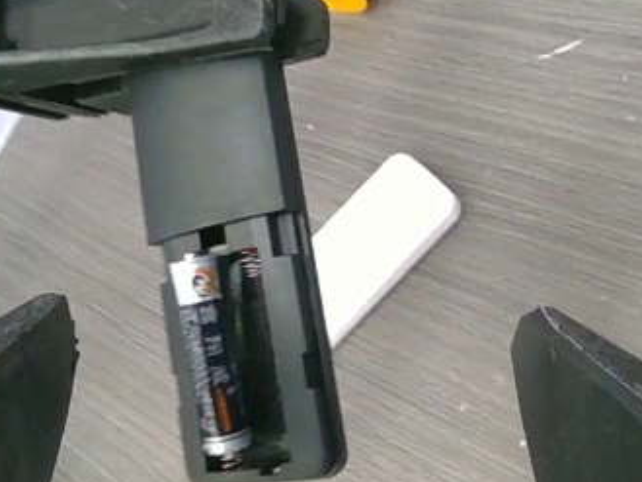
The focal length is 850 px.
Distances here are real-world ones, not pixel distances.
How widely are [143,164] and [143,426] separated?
353 mm

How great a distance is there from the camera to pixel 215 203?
0.595 ft

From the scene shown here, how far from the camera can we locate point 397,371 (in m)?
0.441

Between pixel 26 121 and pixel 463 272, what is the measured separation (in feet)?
1.403

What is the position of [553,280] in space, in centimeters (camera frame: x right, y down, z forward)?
(11.4, 1.9, 41.8)

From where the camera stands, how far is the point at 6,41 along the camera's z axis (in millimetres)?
197

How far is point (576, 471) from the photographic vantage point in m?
0.117

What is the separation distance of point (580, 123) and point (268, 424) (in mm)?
318

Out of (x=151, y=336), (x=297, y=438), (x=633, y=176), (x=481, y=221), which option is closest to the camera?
(x=297, y=438)

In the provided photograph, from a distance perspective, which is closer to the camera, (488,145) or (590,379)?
(590,379)

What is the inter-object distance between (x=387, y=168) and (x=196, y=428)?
310mm

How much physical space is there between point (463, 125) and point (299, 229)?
31.5cm

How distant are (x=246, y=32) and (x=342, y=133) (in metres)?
0.351

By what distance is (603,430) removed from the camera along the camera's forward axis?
107 mm

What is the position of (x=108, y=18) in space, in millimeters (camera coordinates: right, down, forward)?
(-48, -50, 187)

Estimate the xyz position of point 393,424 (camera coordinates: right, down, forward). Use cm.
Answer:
(3.7, 9.3, 43.2)

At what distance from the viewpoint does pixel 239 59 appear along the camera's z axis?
18.3cm

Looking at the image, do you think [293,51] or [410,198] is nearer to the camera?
[293,51]

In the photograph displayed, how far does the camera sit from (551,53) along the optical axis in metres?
0.467

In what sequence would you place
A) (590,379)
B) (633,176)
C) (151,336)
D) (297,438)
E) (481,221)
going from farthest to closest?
(151,336) > (481,221) > (633,176) > (297,438) > (590,379)

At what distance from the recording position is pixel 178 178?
18.6cm

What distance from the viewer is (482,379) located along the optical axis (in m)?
0.417

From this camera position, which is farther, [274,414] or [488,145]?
[488,145]
